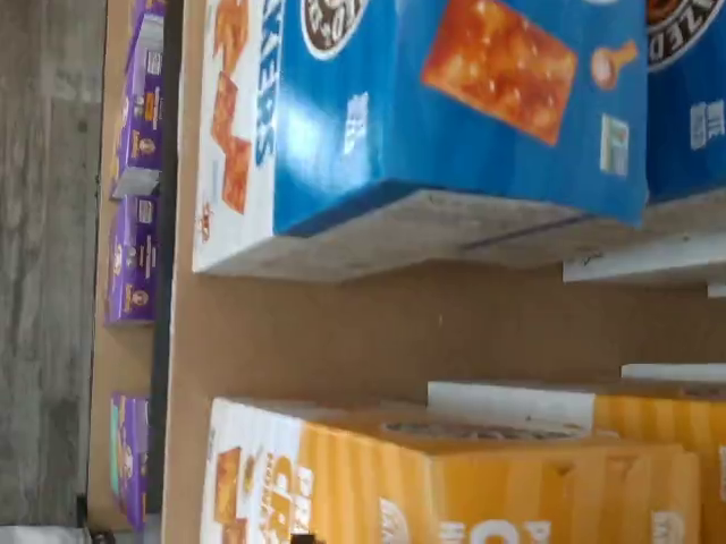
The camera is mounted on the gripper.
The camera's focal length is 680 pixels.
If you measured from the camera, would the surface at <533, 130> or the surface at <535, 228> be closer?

the surface at <533, 130>

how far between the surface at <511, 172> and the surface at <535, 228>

5.1cm

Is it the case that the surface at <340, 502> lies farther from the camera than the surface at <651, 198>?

no

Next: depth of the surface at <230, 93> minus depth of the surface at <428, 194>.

12.2cm

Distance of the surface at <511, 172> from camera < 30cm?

yes

